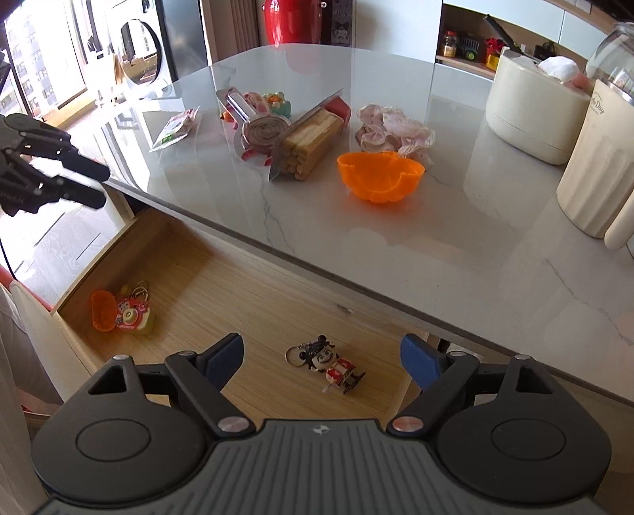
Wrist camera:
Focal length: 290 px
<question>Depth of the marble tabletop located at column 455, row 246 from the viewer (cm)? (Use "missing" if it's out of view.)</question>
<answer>21.6 centimetres.</answer>
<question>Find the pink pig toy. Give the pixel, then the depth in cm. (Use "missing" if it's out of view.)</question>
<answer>missing</answer>
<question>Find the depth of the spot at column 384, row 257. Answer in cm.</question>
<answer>I'd say 21.2 centimetres.</answer>
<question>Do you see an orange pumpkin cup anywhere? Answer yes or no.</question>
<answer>yes</answer>
